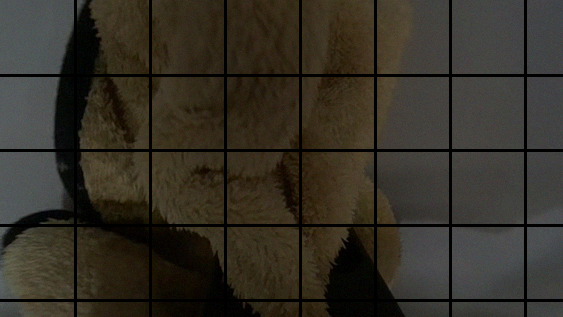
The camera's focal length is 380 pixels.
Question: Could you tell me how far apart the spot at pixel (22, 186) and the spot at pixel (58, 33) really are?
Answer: 2.3 inches

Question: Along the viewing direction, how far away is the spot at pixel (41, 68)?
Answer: 4.9 inches

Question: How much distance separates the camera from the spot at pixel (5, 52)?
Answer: 4.8 inches

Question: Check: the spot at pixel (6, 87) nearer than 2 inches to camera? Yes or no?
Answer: No

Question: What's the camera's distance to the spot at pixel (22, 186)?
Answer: 5.3 inches

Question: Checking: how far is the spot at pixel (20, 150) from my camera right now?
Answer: 5.2 inches

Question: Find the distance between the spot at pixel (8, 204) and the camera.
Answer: 5.4 inches

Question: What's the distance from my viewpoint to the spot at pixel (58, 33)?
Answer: 4.8 inches

